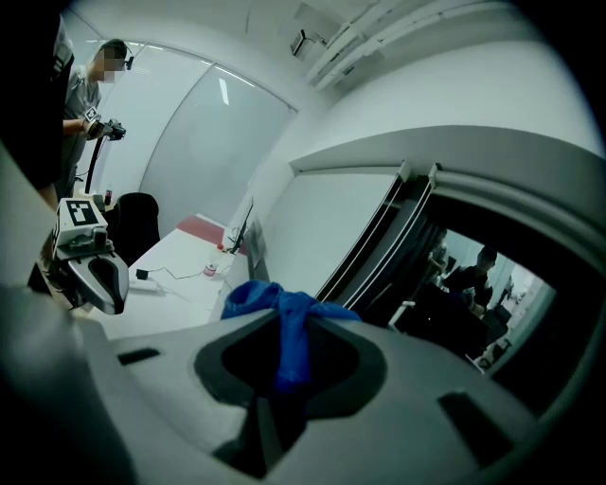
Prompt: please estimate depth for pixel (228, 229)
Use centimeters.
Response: About 150.0 cm.

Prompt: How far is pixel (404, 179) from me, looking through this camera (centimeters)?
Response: About 49.7 cm.

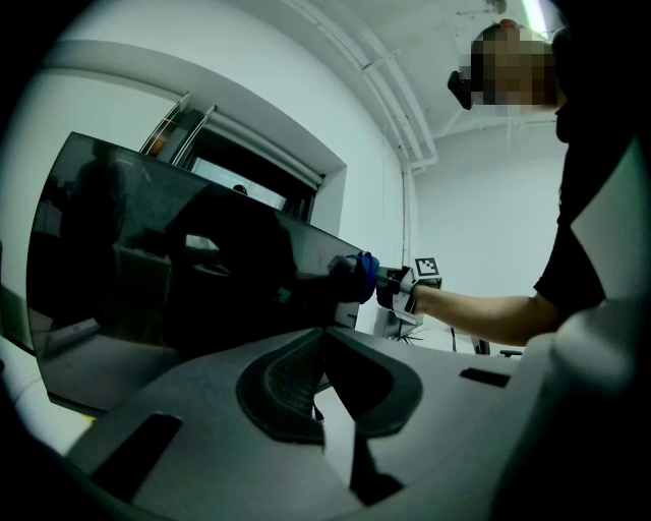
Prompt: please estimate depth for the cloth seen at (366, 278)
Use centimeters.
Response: About 37.2 cm.

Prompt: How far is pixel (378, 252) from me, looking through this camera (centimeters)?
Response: About 104.1 cm.

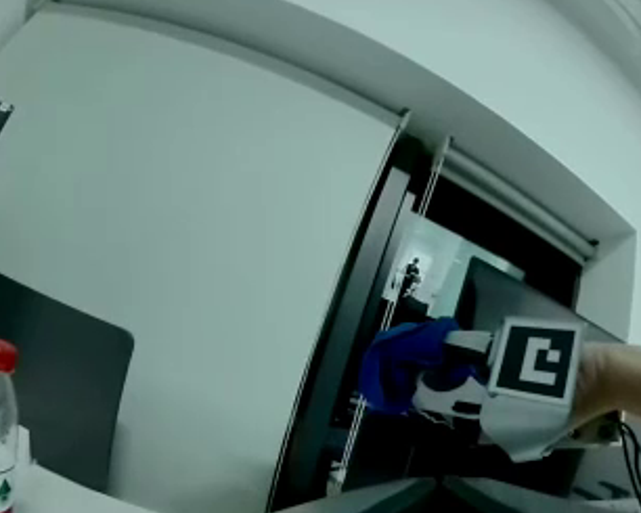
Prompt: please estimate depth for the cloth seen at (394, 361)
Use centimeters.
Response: About 26.7 cm.

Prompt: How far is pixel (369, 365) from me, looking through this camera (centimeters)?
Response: About 27.7 cm.

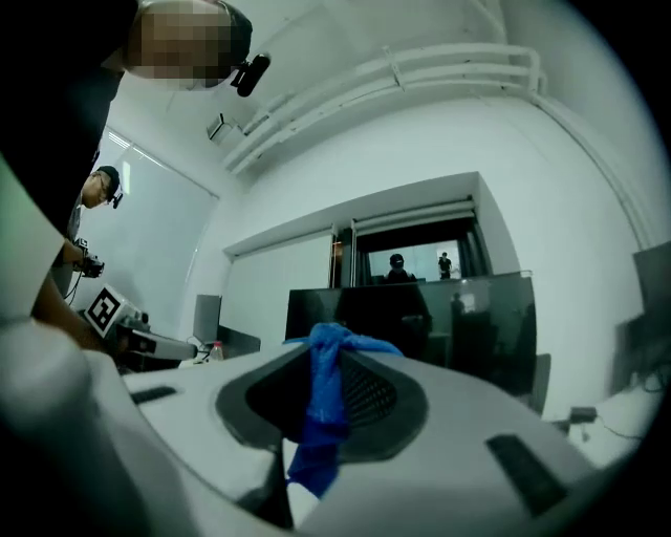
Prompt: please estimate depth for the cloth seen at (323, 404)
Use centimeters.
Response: About 9.0 cm.

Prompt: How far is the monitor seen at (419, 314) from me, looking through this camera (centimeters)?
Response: About 29.2 cm.

